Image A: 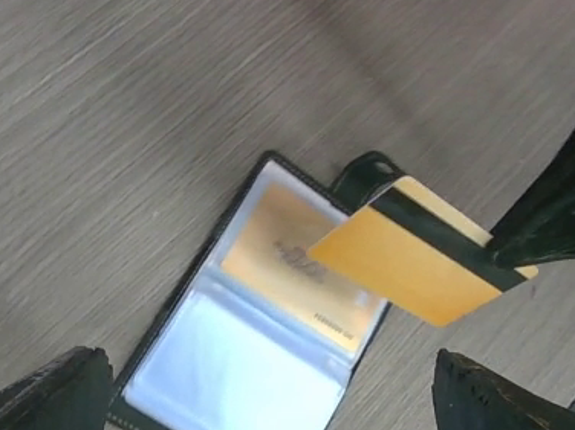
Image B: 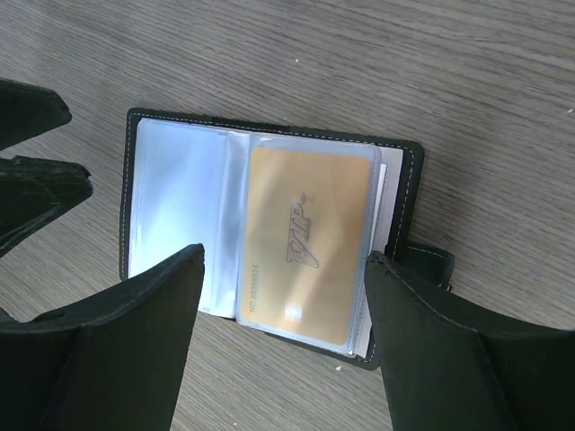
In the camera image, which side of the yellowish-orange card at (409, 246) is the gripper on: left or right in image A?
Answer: left
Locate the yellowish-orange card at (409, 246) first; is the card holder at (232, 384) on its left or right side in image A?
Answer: left
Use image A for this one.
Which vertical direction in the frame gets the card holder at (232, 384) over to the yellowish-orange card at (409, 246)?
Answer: up
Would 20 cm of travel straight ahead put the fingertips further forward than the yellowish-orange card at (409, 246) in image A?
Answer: yes
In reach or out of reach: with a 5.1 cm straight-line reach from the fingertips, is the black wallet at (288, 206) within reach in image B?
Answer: yes
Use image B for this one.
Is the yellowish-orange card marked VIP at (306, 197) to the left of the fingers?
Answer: no
